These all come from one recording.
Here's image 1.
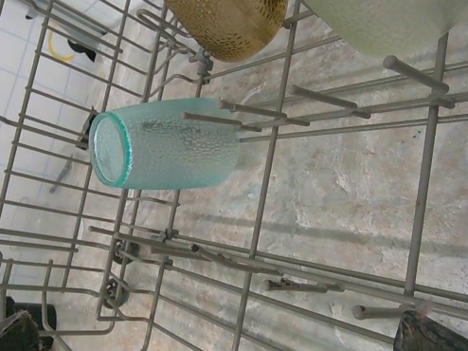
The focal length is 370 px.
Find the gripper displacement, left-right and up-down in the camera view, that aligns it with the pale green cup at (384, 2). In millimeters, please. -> Correction is 78 millimetres to the right and 79 millimetres up.
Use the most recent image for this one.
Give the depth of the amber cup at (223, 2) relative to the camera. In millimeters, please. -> Depth: 230 millimetres.
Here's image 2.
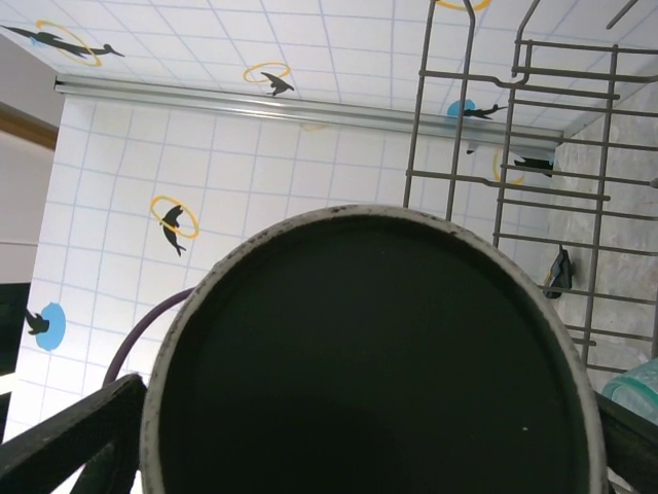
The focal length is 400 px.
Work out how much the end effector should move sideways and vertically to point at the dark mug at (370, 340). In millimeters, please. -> Adjust 6 millimetres to the right and 19 millimetres up.
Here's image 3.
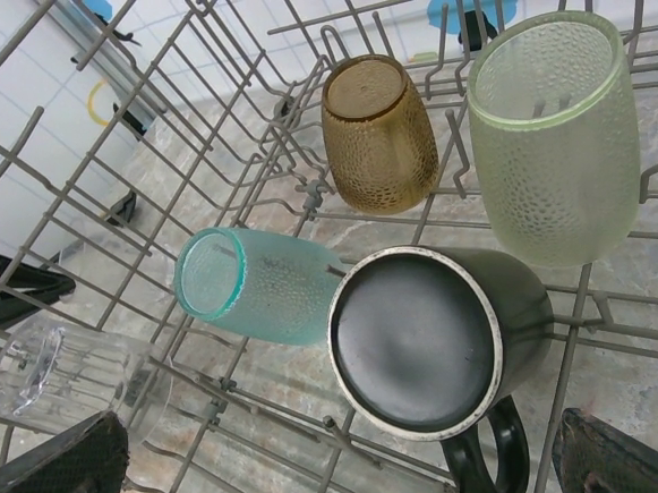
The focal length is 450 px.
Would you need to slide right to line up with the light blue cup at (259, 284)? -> No.
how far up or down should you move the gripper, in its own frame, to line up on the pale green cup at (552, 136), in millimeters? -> Jog 46 millimetres up.
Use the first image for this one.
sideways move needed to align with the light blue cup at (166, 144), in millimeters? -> Best guess: 33 millimetres to the left.
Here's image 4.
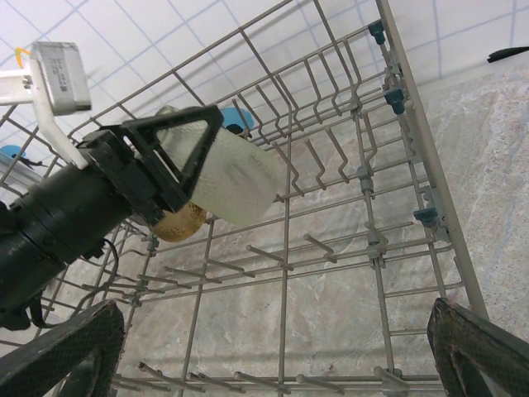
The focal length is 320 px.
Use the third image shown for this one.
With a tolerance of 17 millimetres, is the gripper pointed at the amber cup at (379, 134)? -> No.
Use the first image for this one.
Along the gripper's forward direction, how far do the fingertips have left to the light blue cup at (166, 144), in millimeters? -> 180 millimetres along the approach axis.
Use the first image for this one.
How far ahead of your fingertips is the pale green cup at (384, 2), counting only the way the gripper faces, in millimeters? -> The pale green cup at (384, 2): 122 millimetres.
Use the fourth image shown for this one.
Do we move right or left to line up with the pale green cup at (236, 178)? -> left
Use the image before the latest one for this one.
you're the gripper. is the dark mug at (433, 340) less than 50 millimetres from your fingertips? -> No.
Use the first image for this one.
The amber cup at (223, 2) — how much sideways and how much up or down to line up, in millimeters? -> Correction is 5 millimetres to the right and 81 millimetres up.
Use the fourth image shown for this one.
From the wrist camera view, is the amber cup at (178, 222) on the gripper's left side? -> Yes.
